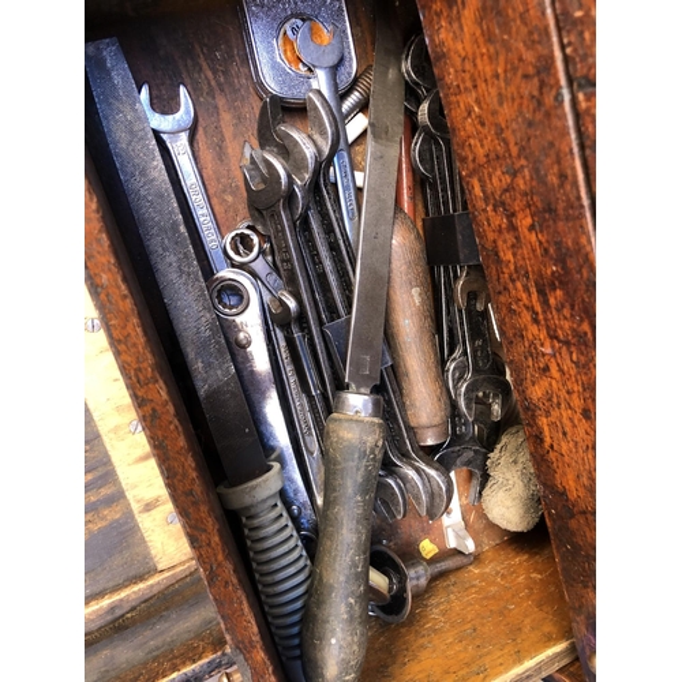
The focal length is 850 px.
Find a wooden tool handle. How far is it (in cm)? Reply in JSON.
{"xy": [416, 336], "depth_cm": 41.2}
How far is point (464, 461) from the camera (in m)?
0.452
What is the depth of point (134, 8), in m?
0.385
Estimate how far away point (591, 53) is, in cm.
30.7
